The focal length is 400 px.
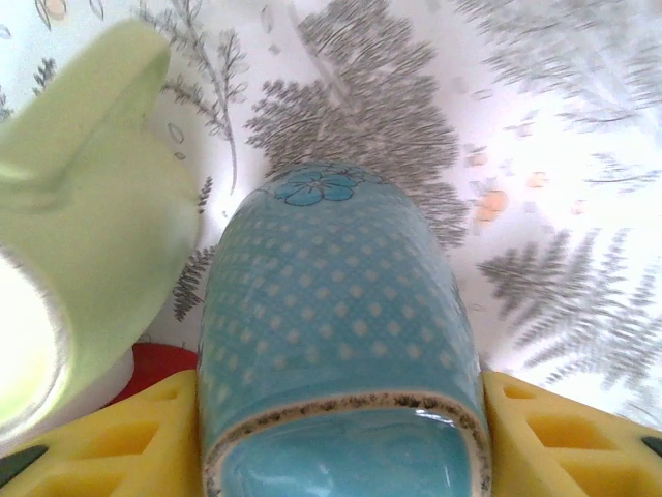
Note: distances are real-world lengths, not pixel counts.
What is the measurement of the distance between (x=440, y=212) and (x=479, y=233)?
0.026 meters

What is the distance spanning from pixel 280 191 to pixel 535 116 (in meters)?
0.151

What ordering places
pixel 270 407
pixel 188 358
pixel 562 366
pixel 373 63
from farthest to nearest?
pixel 562 366 → pixel 188 358 → pixel 373 63 → pixel 270 407

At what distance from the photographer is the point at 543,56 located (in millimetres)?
185

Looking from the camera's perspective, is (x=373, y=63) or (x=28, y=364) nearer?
(x=28, y=364)

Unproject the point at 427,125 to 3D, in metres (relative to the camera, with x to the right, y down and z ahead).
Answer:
(0.043, -0.057, 0.186)

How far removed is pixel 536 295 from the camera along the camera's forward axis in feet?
0.752

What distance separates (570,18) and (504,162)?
0.068 m

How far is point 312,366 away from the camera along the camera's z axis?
6.7 cm

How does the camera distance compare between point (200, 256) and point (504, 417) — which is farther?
point (200, 256)

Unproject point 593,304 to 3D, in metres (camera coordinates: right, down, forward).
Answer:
(0.155, 0.033, 0.239)

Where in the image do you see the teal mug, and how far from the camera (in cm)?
[336, 300], 7.4 cm

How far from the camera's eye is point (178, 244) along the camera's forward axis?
0.145m

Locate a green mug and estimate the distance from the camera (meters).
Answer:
[83, 228], 0.091 meters

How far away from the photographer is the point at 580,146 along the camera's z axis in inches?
8.00

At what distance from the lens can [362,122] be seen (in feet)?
0.593

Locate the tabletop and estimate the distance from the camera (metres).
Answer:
[538, 155], 0.201 metres

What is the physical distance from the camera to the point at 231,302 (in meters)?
0.082

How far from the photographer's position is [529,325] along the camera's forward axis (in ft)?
0.773
